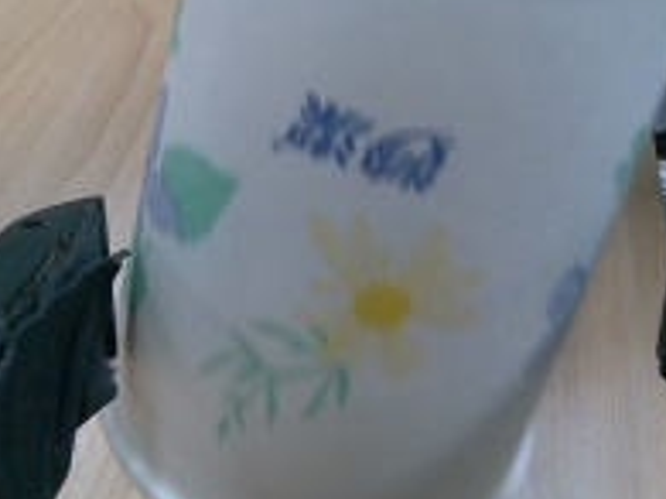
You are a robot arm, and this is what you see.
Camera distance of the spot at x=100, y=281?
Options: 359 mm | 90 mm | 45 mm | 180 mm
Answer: 90 mm
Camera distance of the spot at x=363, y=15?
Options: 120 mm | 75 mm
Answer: 75 mm
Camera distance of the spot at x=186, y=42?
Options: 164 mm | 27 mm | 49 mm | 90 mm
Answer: 90 mm
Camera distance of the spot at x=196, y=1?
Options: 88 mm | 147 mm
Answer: 88 mm
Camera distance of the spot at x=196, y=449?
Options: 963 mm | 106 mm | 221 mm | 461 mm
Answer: 106 mm
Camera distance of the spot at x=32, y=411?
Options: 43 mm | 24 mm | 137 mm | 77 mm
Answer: 77 mm
